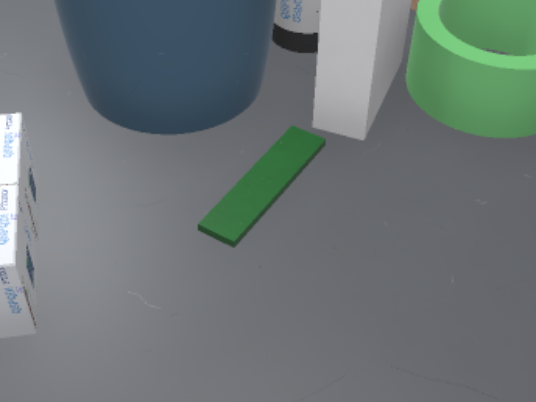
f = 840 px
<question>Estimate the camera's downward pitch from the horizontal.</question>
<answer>45°.</answer>
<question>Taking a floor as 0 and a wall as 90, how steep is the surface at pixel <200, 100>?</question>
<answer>82°.</answer>
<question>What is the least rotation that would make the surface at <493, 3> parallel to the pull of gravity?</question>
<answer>0°.</answer>
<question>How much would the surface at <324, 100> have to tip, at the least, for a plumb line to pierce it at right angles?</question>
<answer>90°.</answer>
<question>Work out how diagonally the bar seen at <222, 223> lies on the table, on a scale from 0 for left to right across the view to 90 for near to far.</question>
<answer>58°.</answer>
